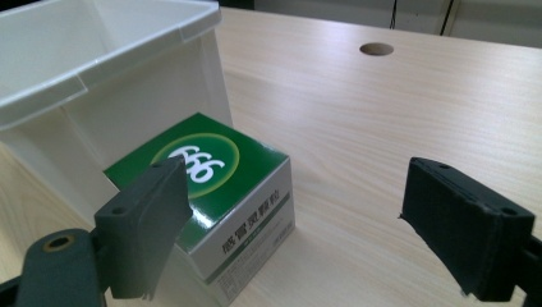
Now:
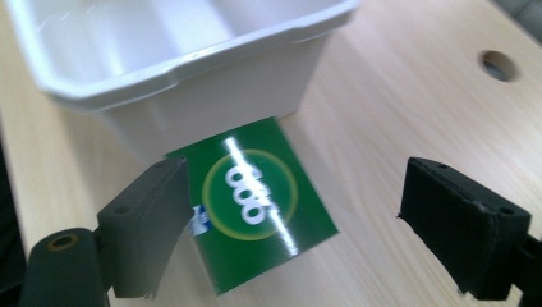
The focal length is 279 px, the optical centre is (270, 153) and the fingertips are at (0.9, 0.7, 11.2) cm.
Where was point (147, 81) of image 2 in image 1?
[59, 84]
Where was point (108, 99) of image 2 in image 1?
[22, 108]
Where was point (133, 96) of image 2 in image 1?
[48, 103]
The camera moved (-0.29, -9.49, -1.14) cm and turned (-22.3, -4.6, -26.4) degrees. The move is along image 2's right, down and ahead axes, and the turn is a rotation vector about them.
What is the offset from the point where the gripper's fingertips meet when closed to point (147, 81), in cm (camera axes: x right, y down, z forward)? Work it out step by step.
Match in image 1: (59, 84)
Lens distortion: small
Corrected for the turn = (59, 84) rotated by (22.3, 4.6, 26.4) degrees = (130, -150)
Parallax in y = -150 − 81 = -231 px
Pixels from centre = -150 − 153 = -303 px
Depth = (focal length × move down − pixels from centre × move ahead) / parallax = (279 × (-9.49) − (-303) × (-1.14)) / (-231) = (-2647.71 − 345.42) / (-231) = -2993.13 / (-231) = 13.0 cm
Right of the camera = (x − centre x) × depth / focal length = (147 − 270) × 13.0 / 279 = -5.7 cm
Down from the camera = (y − centre y) × depth / focal length = (81 − 153) × 13.0 / 279 = -3.4 cm
Offset = (right, down, depth) − fingertips = (-5.7, -3.4, 13.0) − (0.9, 0.7, 11.2) = (-6.6, -4.1, 1.8) cm
Between the fingers? no
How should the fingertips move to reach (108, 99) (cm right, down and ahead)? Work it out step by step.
Match in image 1: (22, 108)
Lens distortion: small
Corrected for the turn = (22, 108) rotated by (22.3, 4.6, 26.4) degrees = (85, -135)
Parallax in y = -135 − 99 = -234 px
Pixels from centre = -135 − 153 = -288 px
Depth = (focal length × move down − pixels from centre × move ahead) / parallax = (279 × (-9.49) − (-288) × (-1.14)) / (-234) = (-2647.71 − 328.32) / (-234) = -2976.03 / (-234) = 12.7 cm
Right of the camera = (x − centre x) × depth / focal length = (108 − 270) × 12.7 / 279 = -7.4 cm
Down from the camera = (y − centre y) × depth / focal length = (99 − 153) × 12.7 / 279 = -2.5 cm
Offset = (right, down, depth) − fingertips = (-7.4, -2.5, 12.7) − (0.9, 0.7, 11.2) = (-8.3, -3.2, 1.5) cm
Between the fingers? no
